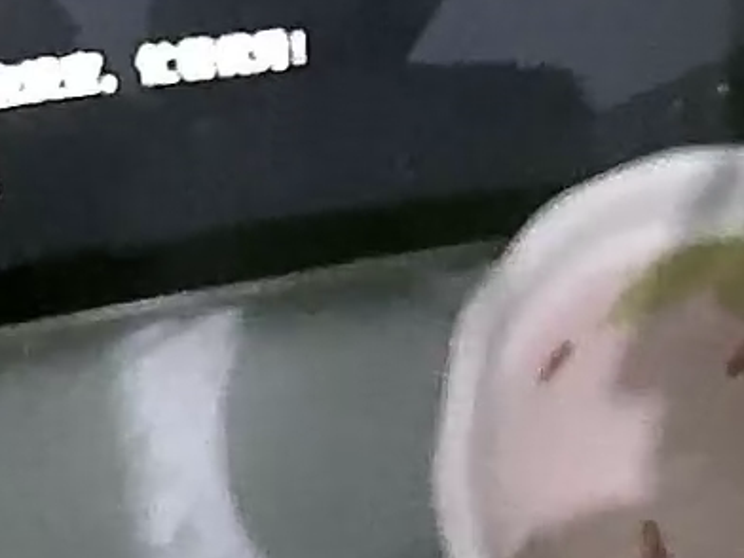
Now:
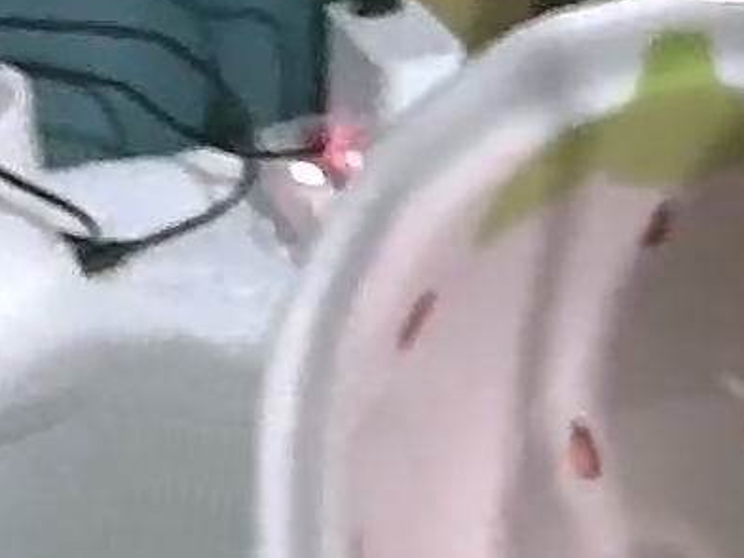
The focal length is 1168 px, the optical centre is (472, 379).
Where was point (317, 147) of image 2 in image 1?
out of view
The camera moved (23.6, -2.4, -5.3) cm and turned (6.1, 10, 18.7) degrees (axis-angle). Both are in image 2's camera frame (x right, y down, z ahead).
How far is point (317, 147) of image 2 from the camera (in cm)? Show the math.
Same point in image 1: out of view, so can't triangulate
Depth by eye ≈ 38.0 cm
